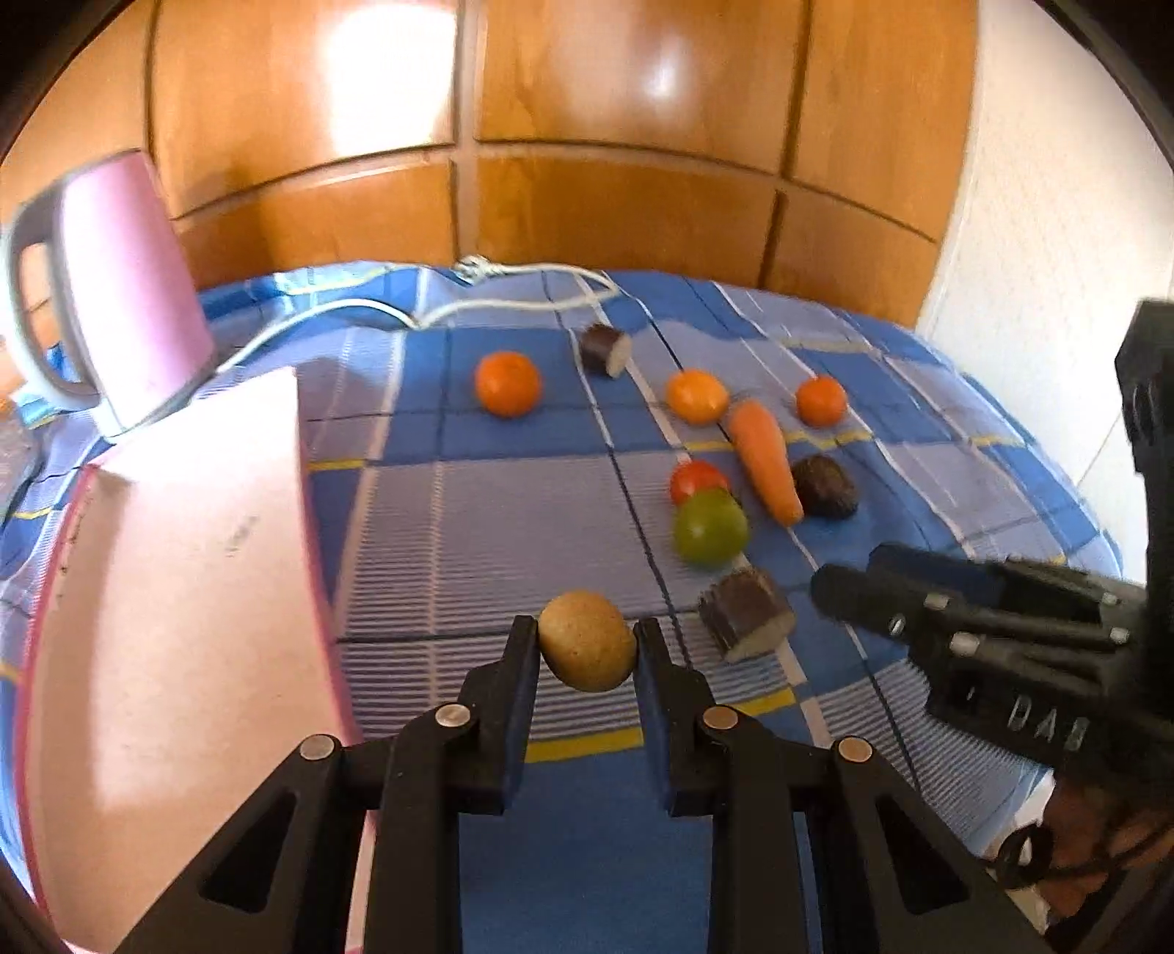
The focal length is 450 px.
[request] In terms of width, is the green tomato at 711,531 smaller than 6.4 centimeters? Write 1 for yes and 0 for no.
[reply] 1
[request] Work out the camera-relative left/right, up/down and forward/back move that takes the carrot at 756,435 to the spot where the green tomato at 711,531 is. Report lengths in centimetres. Use signs: + is left and up and forward.
[reply] [4.6, -5.2, -6.1]
[request] i want the red tomato at 695,475 where the carrot at 756,435 is. how far left/right, up/down and forward/back in camera terms? Report lengths in centimetres. Count left and up and forward as positive.
[reply] [-4.5, 2.6, 3.1]
